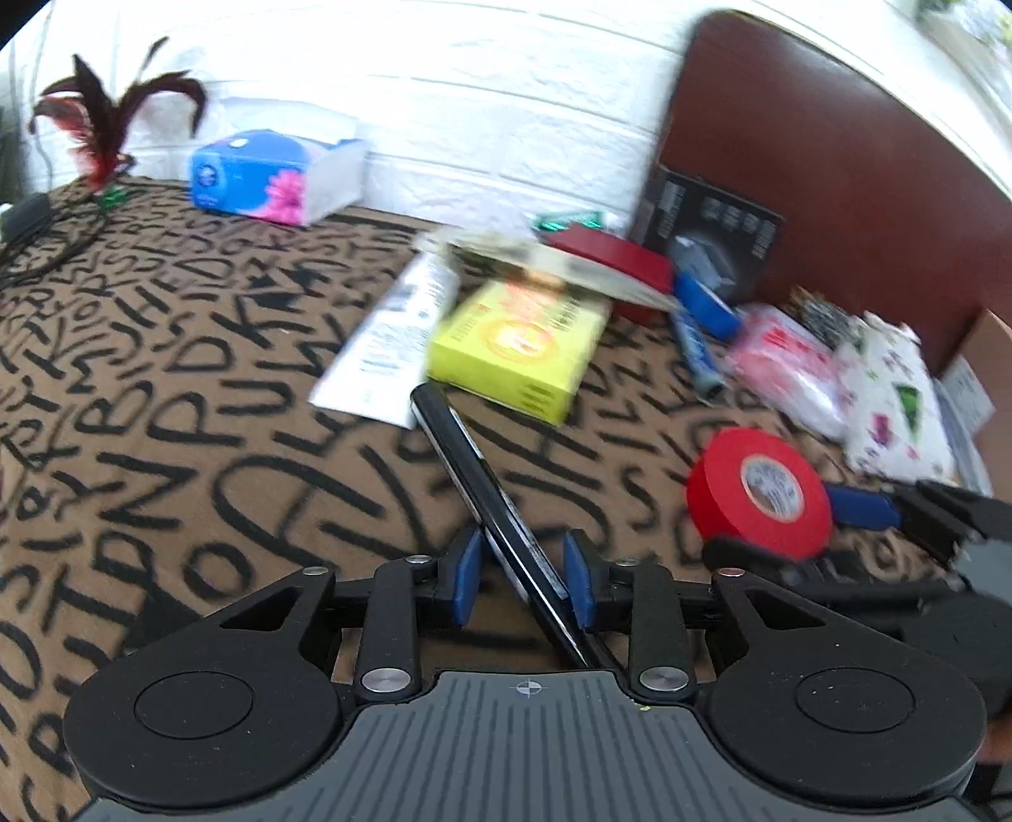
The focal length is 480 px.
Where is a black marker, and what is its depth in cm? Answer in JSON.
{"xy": [522, 558], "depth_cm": 13.6}
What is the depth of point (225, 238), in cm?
29.0
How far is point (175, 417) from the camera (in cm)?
17.1
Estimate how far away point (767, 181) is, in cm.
31.4
